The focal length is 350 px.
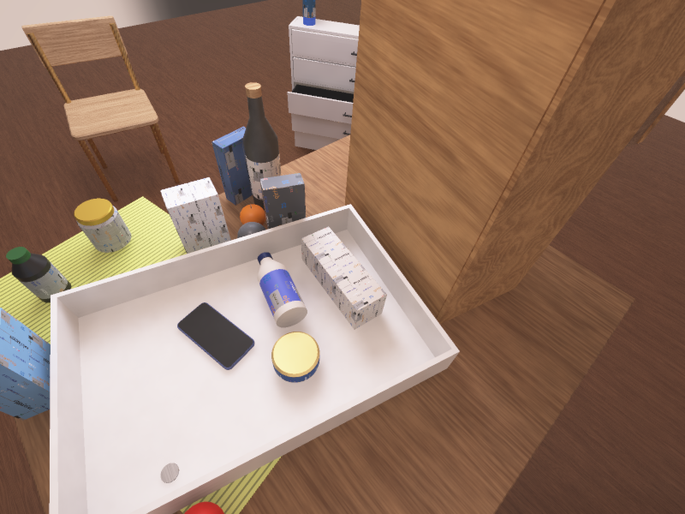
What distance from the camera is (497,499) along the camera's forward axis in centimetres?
53.0

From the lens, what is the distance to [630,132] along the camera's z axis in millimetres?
478

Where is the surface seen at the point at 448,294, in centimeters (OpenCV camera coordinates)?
(19.0, 6.7, 62.9)

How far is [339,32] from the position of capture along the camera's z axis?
6.805 ft

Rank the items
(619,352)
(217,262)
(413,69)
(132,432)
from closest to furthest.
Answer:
(413,69)
(132,432)
(217,262)
(619,352)

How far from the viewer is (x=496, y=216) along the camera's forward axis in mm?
473

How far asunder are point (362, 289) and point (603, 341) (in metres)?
0.505

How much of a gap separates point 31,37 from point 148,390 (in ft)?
7.147

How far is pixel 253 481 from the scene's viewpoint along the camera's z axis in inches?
20.61

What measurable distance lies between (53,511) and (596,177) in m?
0.869

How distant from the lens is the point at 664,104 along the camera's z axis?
52.0 centimetres

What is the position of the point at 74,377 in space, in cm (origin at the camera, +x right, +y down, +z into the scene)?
(-44.4, 19.9, 57.9)

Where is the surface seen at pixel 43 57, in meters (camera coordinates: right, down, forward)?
(-1.582, -1.052, 1.851)

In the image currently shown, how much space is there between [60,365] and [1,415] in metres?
1.340

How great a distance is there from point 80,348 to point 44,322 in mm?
104

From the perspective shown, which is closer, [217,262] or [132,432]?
[132,432]

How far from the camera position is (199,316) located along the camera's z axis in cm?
67.9

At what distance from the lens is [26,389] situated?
1.681 ft

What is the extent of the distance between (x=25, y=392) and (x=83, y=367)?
3.86 inches

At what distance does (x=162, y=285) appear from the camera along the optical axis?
2.336ft

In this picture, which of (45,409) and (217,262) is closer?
(45,409)

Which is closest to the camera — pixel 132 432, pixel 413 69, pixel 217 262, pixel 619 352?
pixel 413 69
